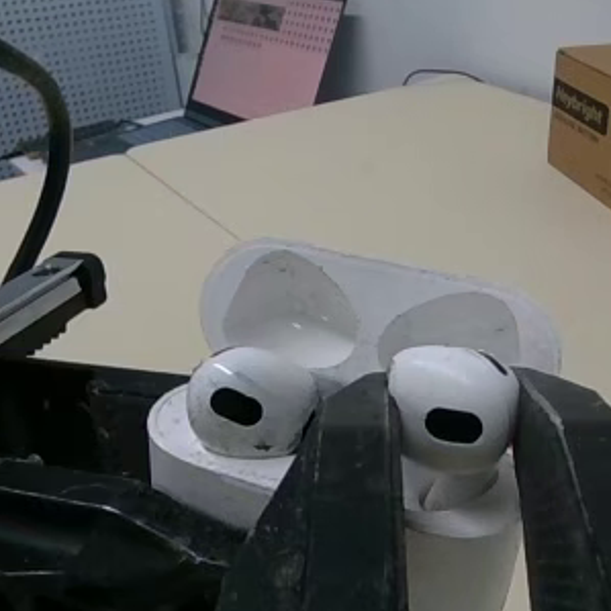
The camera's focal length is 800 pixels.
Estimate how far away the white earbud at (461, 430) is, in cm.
10.1
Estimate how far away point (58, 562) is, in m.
0.095
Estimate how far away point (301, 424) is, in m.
0.106
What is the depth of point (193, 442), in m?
0.106
